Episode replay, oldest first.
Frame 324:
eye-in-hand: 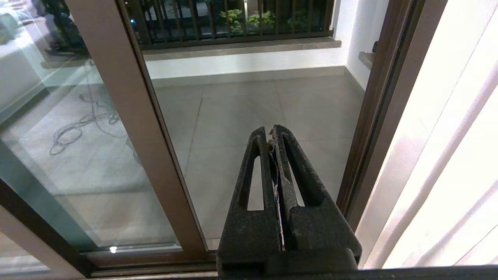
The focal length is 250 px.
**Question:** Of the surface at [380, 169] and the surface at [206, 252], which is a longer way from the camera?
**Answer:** The surface at [206, 252]

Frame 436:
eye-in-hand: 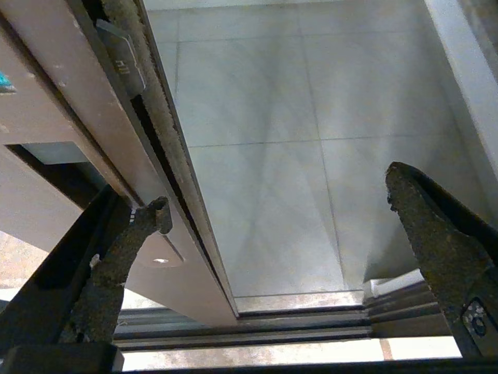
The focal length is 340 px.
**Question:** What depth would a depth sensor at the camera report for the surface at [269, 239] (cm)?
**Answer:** 112.4 cm

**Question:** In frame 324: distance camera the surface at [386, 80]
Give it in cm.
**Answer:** 47.3 cm

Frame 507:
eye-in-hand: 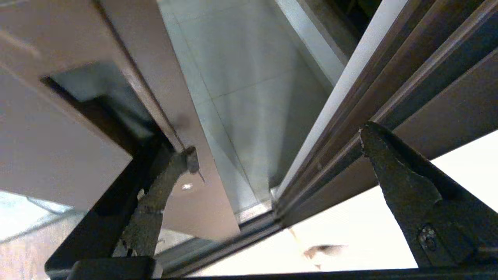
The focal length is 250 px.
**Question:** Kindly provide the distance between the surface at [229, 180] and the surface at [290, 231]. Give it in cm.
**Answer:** 32.9 cm

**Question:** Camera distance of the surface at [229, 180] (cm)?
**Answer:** 108.3 cm

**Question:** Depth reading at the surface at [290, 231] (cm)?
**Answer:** 100.1 cm

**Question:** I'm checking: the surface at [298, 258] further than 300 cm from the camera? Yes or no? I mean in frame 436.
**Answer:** No

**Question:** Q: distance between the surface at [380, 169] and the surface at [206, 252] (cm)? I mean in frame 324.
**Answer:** 72.0 cm

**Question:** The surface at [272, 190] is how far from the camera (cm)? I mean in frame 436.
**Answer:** 117.2 cm

